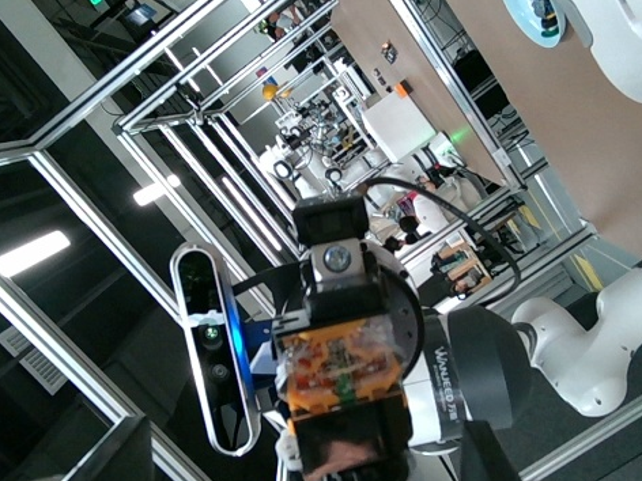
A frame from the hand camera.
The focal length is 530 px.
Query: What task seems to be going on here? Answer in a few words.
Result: Unclear; no task is plainly visible
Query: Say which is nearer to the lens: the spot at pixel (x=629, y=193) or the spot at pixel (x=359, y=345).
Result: spot at pixel (x=359, y=345)
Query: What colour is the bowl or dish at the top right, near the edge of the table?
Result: Light blue
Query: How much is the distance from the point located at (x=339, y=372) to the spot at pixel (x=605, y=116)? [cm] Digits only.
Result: 107.8
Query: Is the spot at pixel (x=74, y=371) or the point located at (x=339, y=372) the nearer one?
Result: point located at (x=339, y=372)
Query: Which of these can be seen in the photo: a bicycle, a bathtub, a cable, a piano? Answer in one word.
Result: Cable
